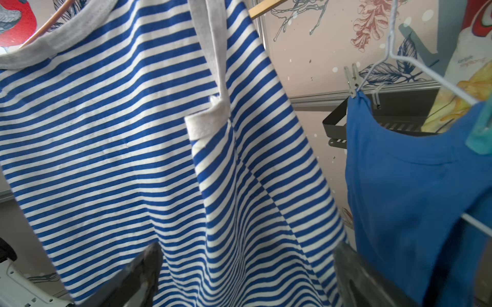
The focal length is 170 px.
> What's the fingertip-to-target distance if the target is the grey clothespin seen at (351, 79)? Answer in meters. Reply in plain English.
From the end effector fingertips to the grey clothespin seen at (351, 79) it is 0.337 m.
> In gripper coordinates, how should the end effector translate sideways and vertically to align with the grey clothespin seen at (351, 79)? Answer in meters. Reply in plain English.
The sideways and vertical offset from the gripper's axis to the grey clothespin seen at (351, 79) is 0.188 m to the right and 0.058 m up.
